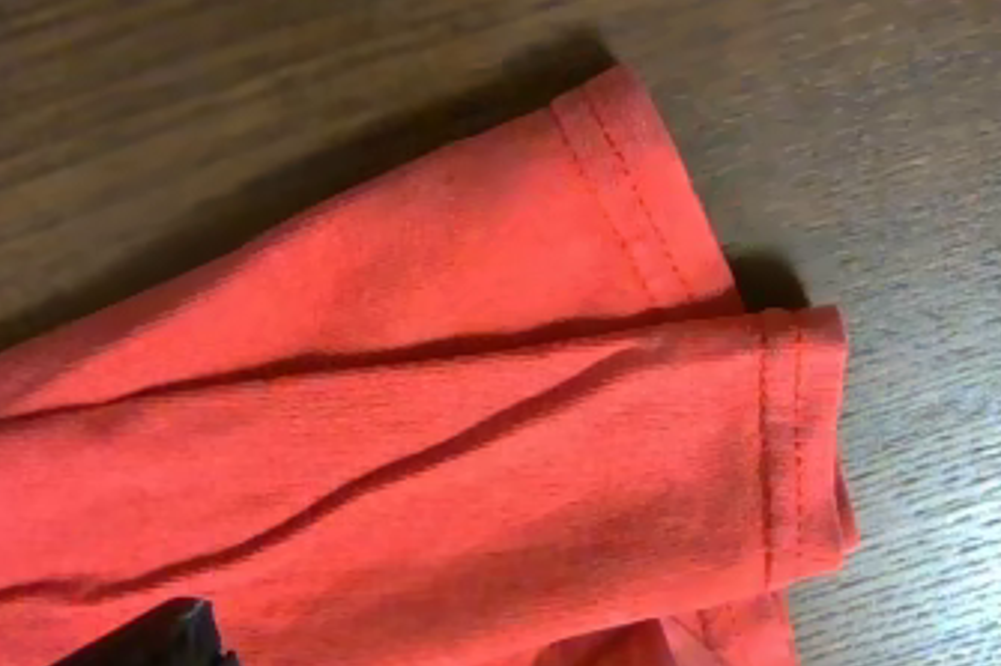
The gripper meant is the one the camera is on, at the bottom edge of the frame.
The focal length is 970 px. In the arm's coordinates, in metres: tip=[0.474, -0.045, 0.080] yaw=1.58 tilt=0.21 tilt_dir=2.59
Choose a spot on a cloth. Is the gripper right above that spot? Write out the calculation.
Cloth: at (443, 434)
Spot straight below the gripper: (587, 391)
Error right in the picture ≈ -0.025 m
Error up in the picture ≈ -0.008 m
Picture right, in the arm's axes = (cos(yaw), sin(yaw)) = (cos(1.58), sin(1.58)) = (-0.009, 1.000)
Picture up, in the arm's axes = (-sin(yaw), cos(yaw)) = (-1.000, -0.009)
Move = error right × picture right + error up × picture up = -0.025 × (-0.009, 1.000) + (-0.008) × (-1.000, -0.009) = (0.008, -0.025) m
New position = tip + move = (0.474, -0.045) + (0.008, -0.025) = (0.482, -0.070) m
Length of the move = √(0.008² + (-0.025)²) = 0.026 m
Lined up (within 0.02 m)? 0.026 ≥ 0.02, so no
